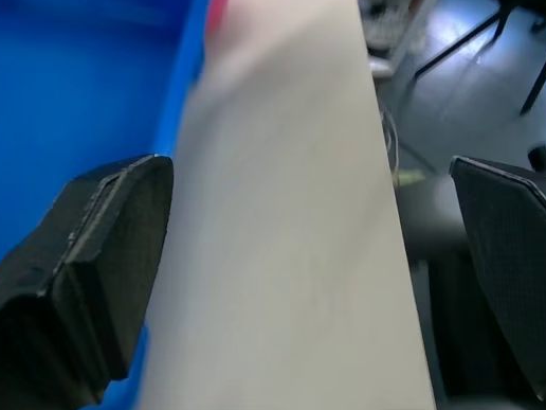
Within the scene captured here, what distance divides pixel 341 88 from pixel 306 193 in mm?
134

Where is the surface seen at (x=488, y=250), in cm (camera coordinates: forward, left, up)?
(8.4, -4.4, -0.9)

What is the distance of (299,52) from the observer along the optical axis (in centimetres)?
39.5

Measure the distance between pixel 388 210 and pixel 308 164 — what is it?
68 mm

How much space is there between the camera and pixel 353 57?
1.353ft

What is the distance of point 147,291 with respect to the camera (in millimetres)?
83

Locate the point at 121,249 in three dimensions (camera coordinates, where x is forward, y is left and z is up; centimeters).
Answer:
(6.8, 2.4, -0.7)

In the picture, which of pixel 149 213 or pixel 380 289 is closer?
pixel 149 213

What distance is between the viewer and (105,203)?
0.068 meters

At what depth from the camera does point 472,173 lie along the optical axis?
89 mm

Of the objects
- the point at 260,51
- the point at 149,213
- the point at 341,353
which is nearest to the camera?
the point at 149,213

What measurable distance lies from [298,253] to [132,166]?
0.642 ft

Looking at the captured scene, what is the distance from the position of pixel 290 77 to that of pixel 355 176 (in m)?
0.116

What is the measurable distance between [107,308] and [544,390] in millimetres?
72

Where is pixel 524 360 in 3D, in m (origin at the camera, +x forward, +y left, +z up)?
(0.073, -0.045, -0.028)

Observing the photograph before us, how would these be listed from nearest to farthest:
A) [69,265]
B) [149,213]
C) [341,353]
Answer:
[69,265] → [149,213] → [341,353]

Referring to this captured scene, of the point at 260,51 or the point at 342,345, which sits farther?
the point at 260,51

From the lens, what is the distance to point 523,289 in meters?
0.072

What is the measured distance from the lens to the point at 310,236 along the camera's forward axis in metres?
0.276

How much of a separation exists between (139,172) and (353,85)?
33.9cm

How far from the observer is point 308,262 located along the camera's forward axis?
0.868 feet

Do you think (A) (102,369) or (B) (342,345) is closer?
(A) (102,369)

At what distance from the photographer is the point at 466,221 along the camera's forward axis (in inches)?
3.74
